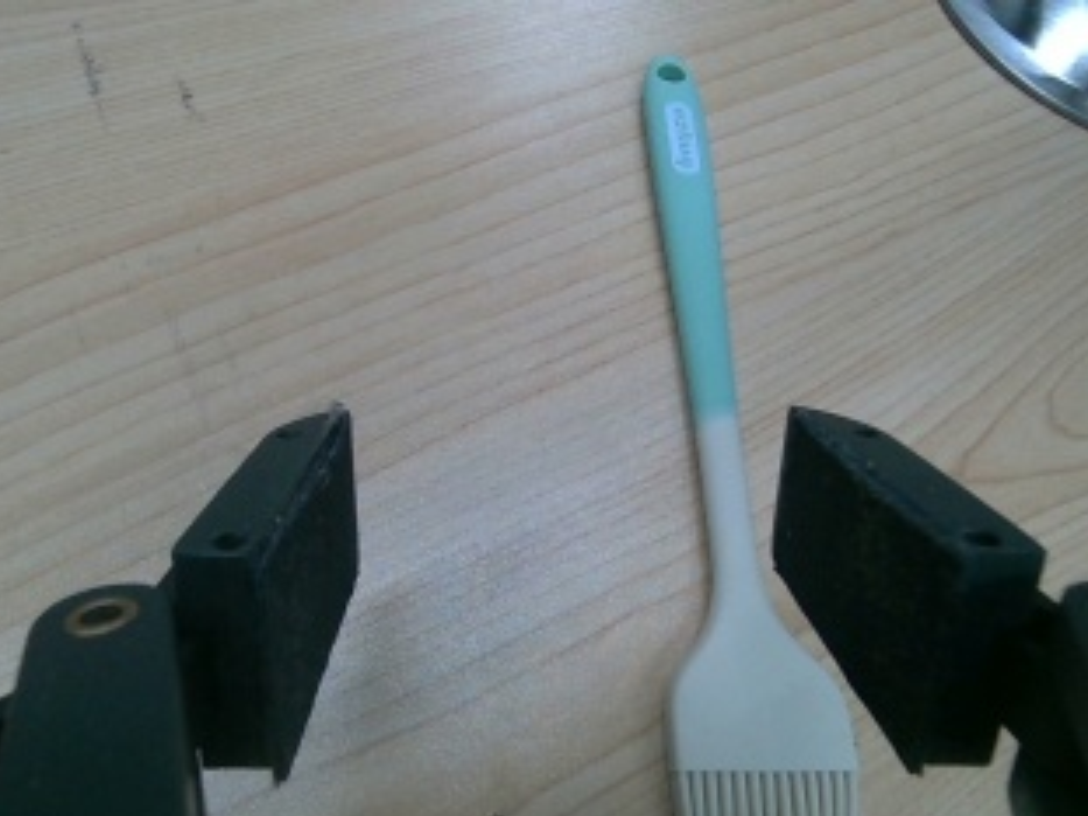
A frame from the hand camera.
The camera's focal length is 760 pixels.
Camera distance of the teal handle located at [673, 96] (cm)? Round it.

19 centimeters.

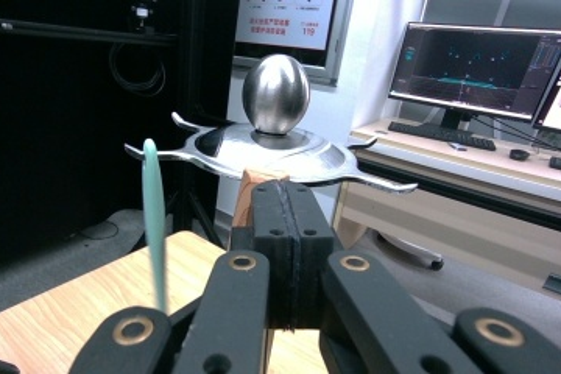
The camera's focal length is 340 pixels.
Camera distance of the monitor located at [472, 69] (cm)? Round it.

144 centimeters.

